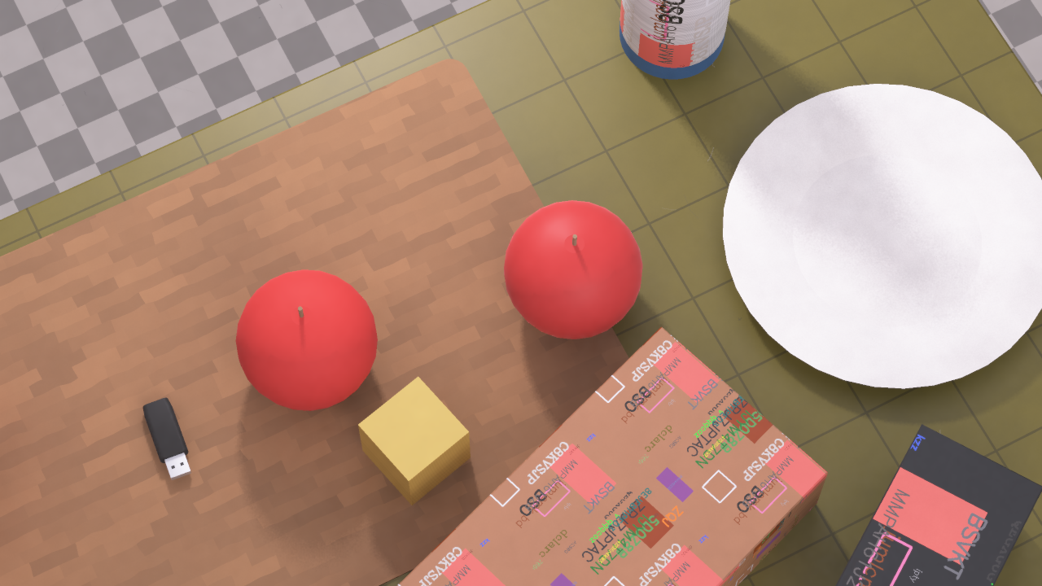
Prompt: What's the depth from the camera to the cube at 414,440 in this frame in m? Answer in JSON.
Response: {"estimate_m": 1.4}

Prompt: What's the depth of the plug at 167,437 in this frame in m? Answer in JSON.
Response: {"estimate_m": 1.4}

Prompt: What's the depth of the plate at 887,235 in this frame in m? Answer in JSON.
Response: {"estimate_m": 1.5}

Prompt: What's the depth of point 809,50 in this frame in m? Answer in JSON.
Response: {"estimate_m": 1.5}

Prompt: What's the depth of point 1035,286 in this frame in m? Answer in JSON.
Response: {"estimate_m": 1.4}

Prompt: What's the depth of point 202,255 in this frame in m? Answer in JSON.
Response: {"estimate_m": 1.5}

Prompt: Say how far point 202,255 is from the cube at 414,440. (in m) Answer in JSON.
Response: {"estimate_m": 0.2}

